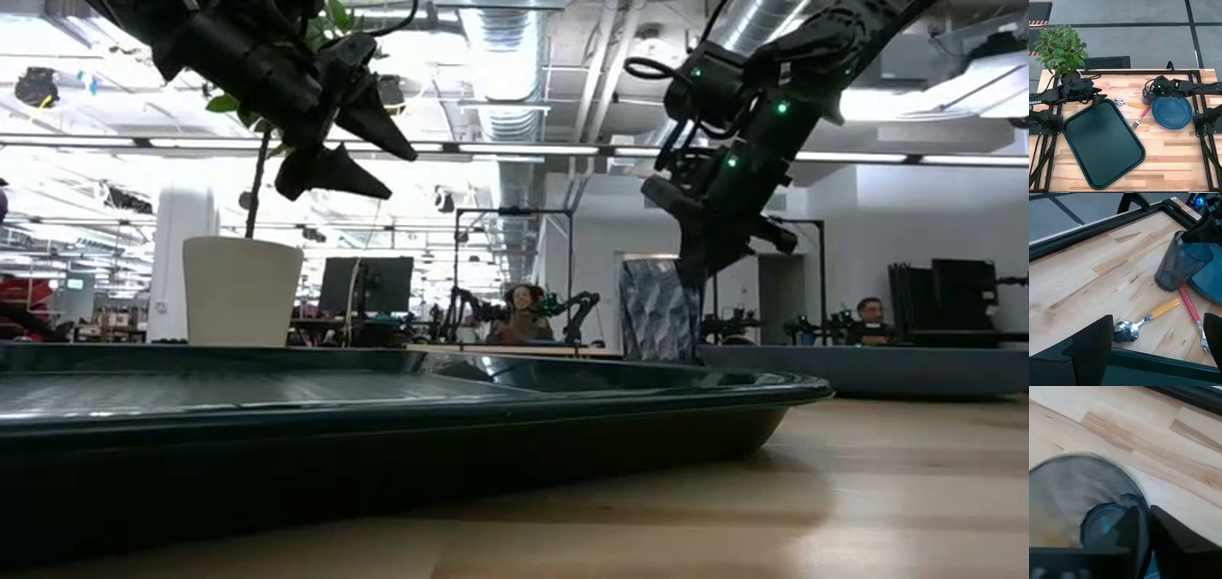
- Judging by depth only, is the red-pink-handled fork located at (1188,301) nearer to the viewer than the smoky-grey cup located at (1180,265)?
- No.
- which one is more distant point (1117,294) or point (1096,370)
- Point (1117,294).
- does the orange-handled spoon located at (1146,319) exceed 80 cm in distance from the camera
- No.
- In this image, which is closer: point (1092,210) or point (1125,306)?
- Point (1125,306).
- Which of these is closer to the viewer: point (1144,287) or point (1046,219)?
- Point (1144,287).
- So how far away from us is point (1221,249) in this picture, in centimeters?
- 53.1 cm.
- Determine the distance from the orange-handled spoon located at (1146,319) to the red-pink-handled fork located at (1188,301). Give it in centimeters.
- 12.5 cm.
